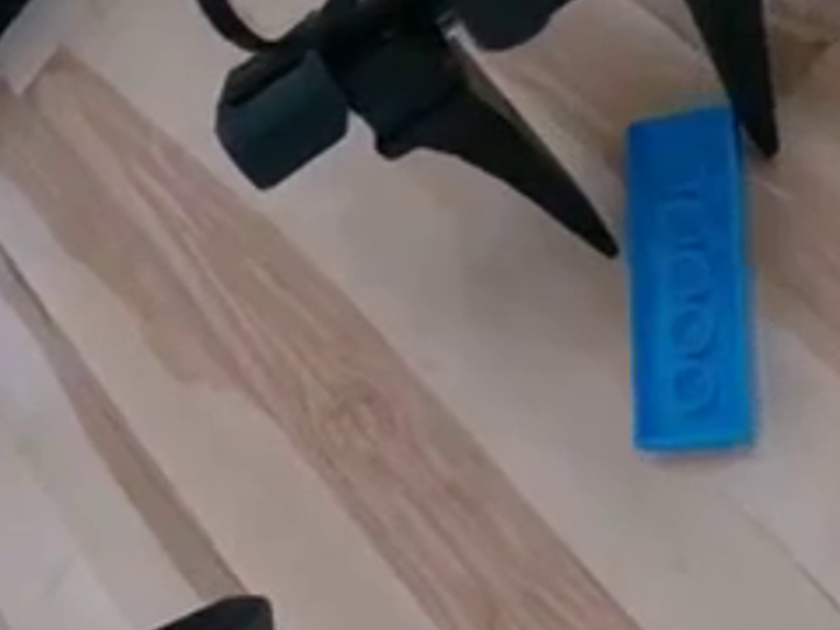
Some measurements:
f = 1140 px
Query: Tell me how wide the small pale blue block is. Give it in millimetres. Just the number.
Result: 33
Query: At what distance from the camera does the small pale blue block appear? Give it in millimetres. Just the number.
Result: 320
